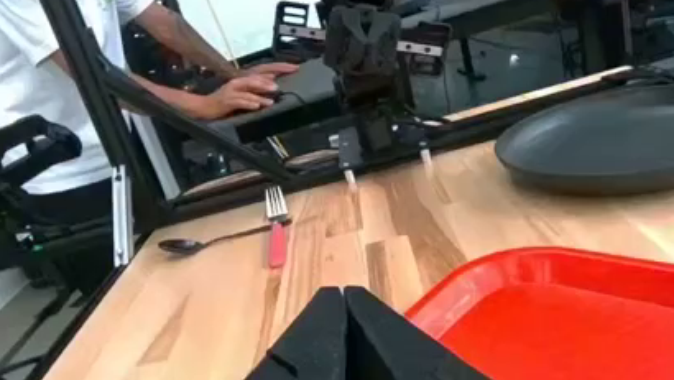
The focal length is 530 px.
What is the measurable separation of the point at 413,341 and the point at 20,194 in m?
0.881

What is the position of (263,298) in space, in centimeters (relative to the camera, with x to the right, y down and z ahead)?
(-7.1, 10.5, 50.8)

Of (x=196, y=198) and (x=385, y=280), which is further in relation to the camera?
(x=196, y=198)

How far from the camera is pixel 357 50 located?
532 millimetres

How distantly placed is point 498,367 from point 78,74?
25.41 inches

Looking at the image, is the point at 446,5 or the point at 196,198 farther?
the point at 446,5

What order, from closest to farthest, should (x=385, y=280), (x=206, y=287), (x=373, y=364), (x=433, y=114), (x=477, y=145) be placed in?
(x=373, y=364) → (x=385, y=280) → (x=206, y=287) → (x=477, y=145) → (x=433, y=114)

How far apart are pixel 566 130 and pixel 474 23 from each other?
0.506m

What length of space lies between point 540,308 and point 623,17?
2492 millimetres

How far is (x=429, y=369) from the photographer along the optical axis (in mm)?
70

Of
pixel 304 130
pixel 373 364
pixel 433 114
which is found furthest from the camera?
pixel 304 130

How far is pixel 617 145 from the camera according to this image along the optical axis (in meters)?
0.600

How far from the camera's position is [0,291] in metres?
2.839

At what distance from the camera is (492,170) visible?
65.2cm

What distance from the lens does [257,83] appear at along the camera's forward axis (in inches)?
44.86

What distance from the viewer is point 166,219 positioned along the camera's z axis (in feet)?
2.625

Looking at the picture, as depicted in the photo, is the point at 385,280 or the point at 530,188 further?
the point at 530,188

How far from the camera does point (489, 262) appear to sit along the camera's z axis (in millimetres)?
422

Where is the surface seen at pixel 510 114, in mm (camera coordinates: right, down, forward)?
(246, -107, 790)

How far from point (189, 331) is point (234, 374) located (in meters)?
0.099

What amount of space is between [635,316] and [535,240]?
0.132 meters

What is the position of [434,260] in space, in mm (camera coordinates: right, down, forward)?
(88, 65, 491)

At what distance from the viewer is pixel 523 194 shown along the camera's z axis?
1.866 ft
